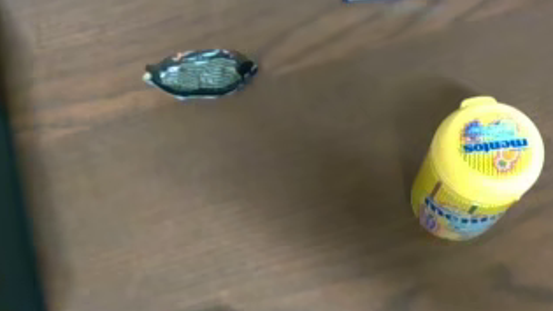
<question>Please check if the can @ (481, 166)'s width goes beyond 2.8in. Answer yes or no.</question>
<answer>no</answer>
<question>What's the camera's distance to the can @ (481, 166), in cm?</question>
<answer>Its depth is about 29.2cm.</answer>
